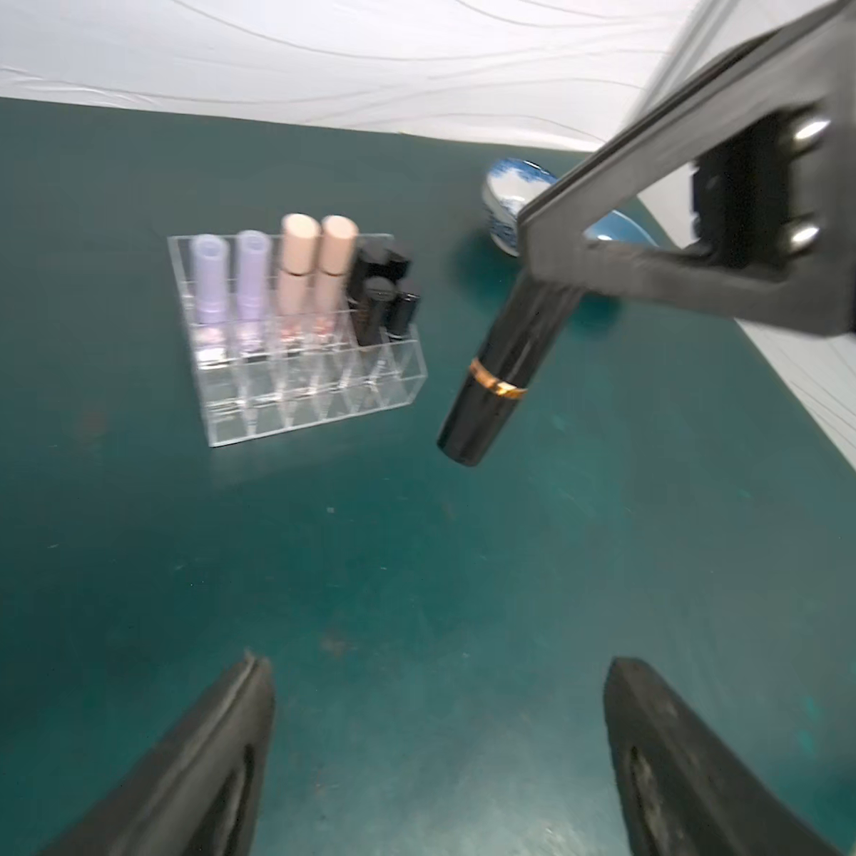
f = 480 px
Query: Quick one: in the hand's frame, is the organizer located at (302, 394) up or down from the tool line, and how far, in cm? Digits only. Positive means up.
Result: -5.0
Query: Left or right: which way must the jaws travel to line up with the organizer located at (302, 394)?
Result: left
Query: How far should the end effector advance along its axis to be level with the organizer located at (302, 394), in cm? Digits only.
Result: 24.1
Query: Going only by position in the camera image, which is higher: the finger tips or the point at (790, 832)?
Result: the finger tips
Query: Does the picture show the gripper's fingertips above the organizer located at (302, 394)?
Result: no
